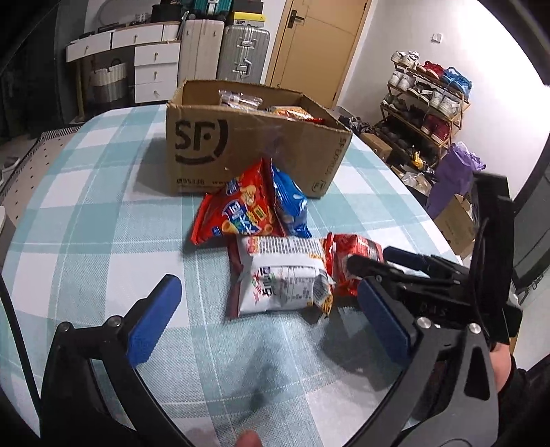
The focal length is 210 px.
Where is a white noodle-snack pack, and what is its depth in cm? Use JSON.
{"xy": [285, 279], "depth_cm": 18.6}
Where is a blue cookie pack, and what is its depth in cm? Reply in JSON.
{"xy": [290, 206], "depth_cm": 23.5}
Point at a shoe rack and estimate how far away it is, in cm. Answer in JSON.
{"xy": [430, 103], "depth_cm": 127.1}
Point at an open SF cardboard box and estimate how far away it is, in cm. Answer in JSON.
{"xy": [241, 151], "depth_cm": 25.6}
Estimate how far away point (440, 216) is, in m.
1.31
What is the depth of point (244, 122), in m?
0.23
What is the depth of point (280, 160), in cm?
27.7
